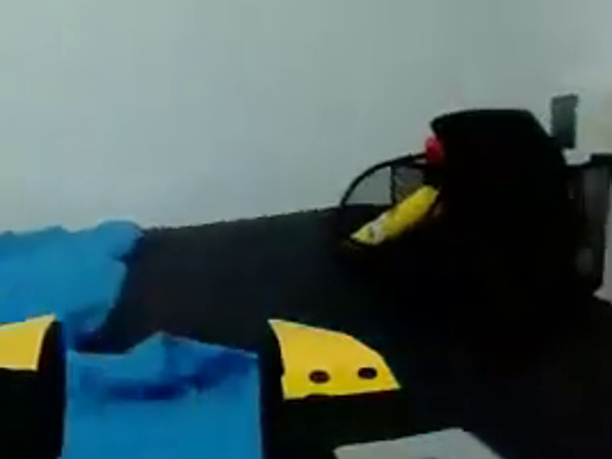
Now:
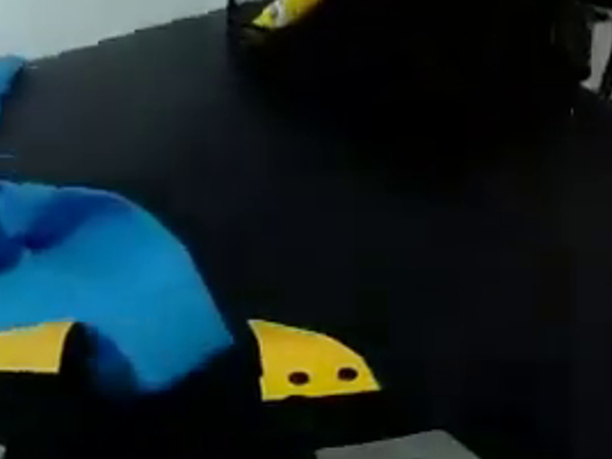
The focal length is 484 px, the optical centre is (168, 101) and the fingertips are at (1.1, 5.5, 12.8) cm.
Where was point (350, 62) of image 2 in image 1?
[426, 276]
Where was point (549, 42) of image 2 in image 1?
[574, 264]
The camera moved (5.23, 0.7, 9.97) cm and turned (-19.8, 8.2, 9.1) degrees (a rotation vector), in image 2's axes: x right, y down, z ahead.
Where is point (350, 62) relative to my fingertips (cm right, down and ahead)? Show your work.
In image 1: (426, 276)
Lens distortion: too large to triangulate
Depth ~ 24.7 cm
Right of the camera ~ 9.8 cm
Down from the camera ~ -2.1 cm
From the fingertips = (right, down, depth) - fingertips = (9.8, -2.1, 24.7) - (1.1, 5.5, 12.8) = (8.7, -7.6, 11.9) cm
Between the fingers? no
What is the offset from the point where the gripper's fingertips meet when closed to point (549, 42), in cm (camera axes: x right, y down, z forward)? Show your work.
In image 1: (574, 264)
Lens distortion: too large to triangulate
Depth ~ 17.3 cm
Right of the camera ~ 17.8 cm
Down from the camera ~ -2.8 cm
From the fingertips = (right, down, depth) - fingertips = (17.8, -2.8, 17.3) - (1.1, 5.5, 12.8) = (16.7, -8.3, 4.5) cm
Between the fingers? no
